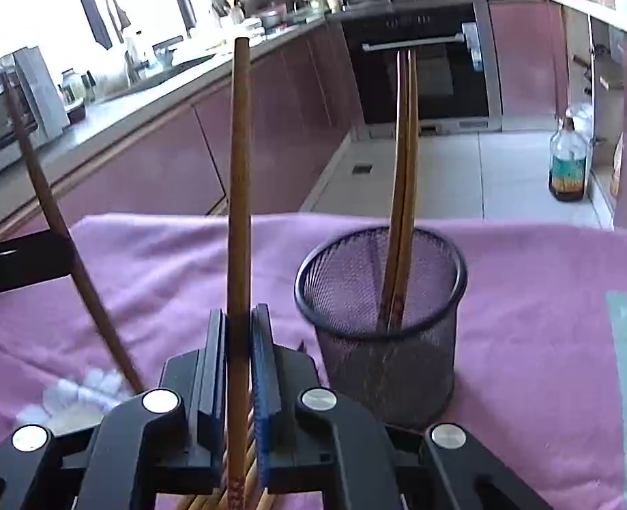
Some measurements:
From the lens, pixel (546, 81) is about 1.88 m away.
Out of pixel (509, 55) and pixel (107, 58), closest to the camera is pixel (107, 58).
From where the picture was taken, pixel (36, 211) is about 0.65 m away.
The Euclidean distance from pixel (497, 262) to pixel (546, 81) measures 2.14 m.
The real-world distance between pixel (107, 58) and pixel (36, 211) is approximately 0.99 m.
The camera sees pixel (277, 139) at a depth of 1.59 m.
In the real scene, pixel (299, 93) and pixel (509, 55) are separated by 1.17 m, point to point.
